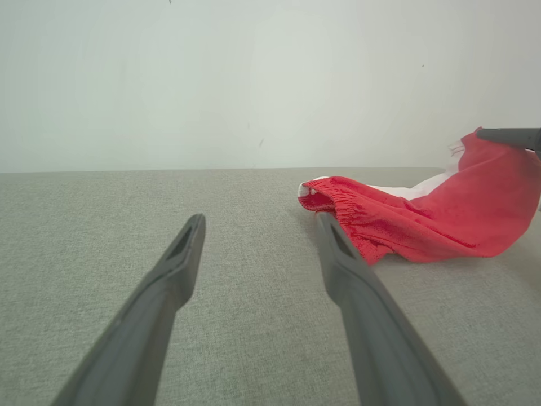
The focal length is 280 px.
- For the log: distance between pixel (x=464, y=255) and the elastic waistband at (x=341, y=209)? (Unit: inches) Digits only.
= 5.5
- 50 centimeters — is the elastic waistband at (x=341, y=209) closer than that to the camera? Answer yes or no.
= yes
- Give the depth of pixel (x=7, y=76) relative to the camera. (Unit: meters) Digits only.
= 0.453
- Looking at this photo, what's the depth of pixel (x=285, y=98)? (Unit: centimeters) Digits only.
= 62.2
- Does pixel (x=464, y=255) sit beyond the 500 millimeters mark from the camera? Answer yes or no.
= no
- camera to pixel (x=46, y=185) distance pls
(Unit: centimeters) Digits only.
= 35.7
